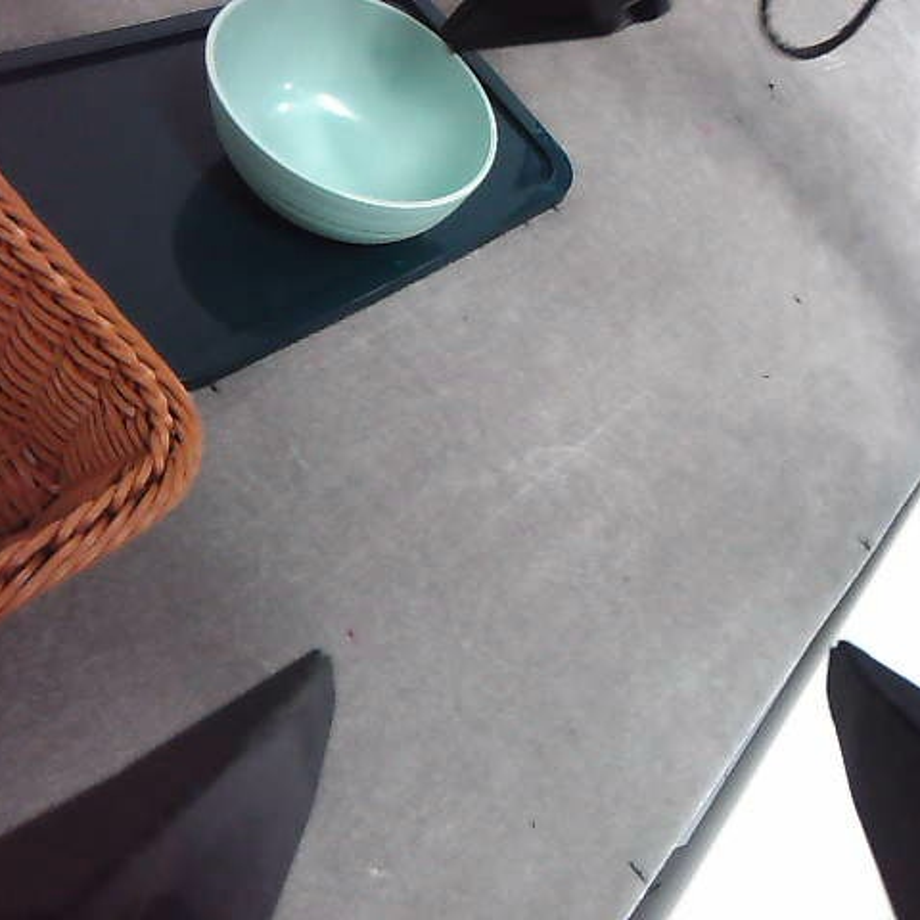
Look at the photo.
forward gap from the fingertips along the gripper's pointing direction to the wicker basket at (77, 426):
0.161 m
